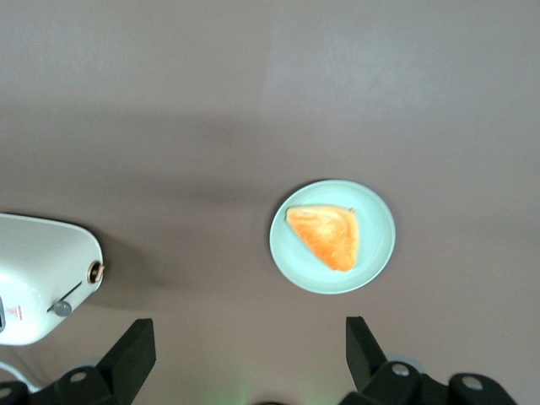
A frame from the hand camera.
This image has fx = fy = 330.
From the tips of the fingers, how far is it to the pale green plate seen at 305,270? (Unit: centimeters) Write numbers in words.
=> forty-one centimetres
